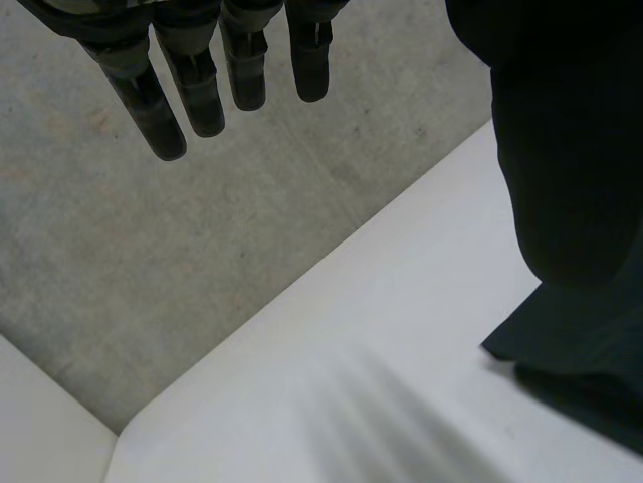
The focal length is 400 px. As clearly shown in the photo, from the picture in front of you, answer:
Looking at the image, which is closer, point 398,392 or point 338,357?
point 398,392

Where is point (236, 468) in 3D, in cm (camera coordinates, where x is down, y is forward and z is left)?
(22.2, 38.9, 8.5)

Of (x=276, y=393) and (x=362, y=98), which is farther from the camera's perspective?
(x=362, y=98)

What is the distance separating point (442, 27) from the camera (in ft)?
2.528

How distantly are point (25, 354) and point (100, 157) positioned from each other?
0.335 metres

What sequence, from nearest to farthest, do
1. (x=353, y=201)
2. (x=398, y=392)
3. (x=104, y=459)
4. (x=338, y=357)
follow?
(x=398, y=392) → (x=338, y=357) → (x=104, y=459) → (x=353, y=201)

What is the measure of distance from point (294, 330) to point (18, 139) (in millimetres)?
498

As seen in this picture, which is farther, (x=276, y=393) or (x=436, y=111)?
(x=436, y=111)

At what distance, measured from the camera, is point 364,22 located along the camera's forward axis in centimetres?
72.1

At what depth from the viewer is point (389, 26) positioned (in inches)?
29.01

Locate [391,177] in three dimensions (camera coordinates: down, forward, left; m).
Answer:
(-0.133, 0.779, -0.136)

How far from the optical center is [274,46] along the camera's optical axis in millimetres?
677

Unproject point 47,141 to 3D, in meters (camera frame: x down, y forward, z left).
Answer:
(-0.157, 0.593, 0.417)

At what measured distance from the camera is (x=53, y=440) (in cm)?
53.4

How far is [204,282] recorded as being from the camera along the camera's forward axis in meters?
0.692

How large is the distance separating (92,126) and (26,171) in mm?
117

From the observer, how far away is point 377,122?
0.754m

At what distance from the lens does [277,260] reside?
2.389 ft

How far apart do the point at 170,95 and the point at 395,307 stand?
19.35 inches

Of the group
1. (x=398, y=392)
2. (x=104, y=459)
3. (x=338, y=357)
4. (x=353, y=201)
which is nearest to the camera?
(x=398, y=392)

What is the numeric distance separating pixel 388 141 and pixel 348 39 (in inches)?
7.78

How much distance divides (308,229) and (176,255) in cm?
23.8

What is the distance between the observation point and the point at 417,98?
77.4 cm
